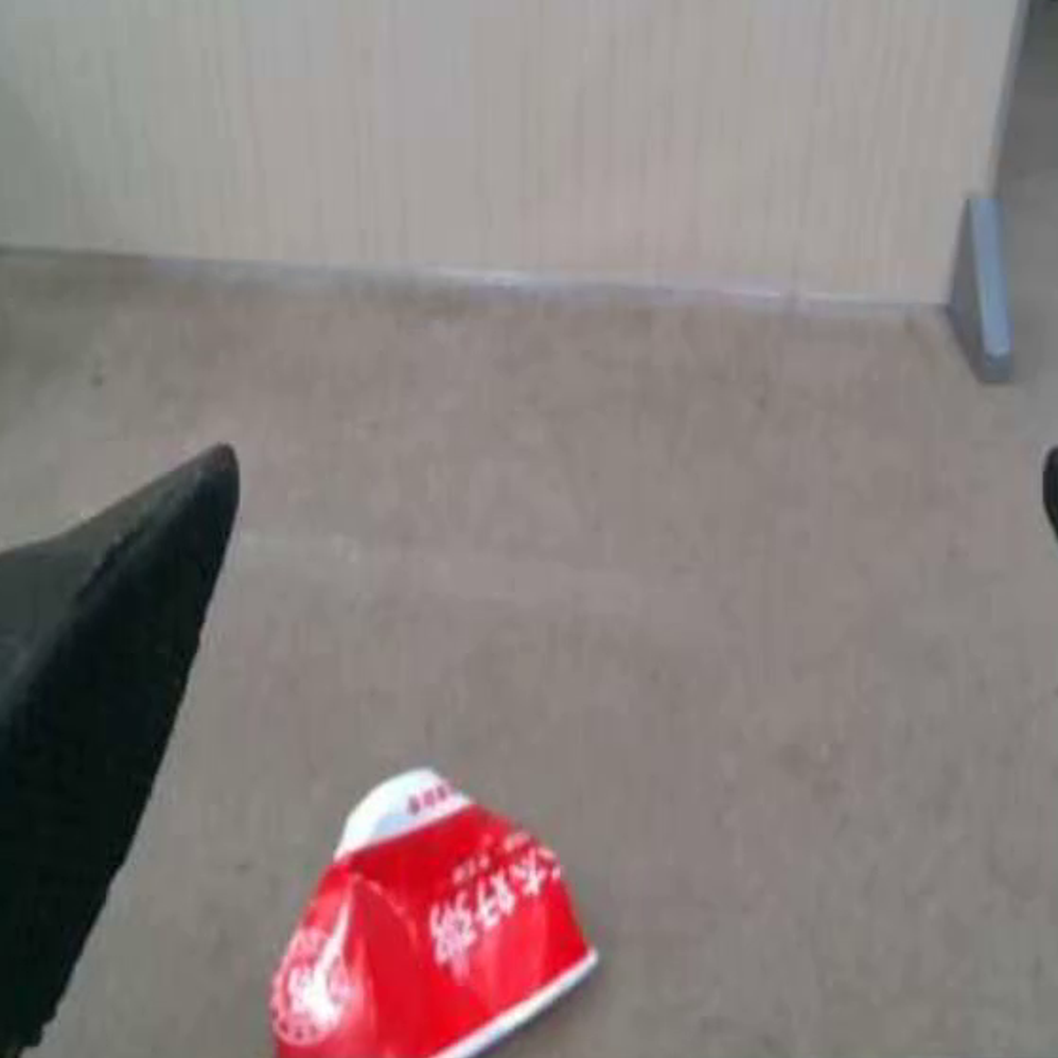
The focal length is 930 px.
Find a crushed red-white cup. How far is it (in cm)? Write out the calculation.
Location: (438, 935)
Endpoints: (312, 897), (543, 1006)
Apparent size = √((543 - 312)² + (1006 - 897)²) = 255 px
Physical size ≈ 12.8 cm
Distance from the camera = focal length · physical size / apparent size = 930 · 12.8 / 255 = 46.7 cm
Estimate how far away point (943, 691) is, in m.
0.642
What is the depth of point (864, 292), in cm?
112.2
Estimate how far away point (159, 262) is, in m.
1.134
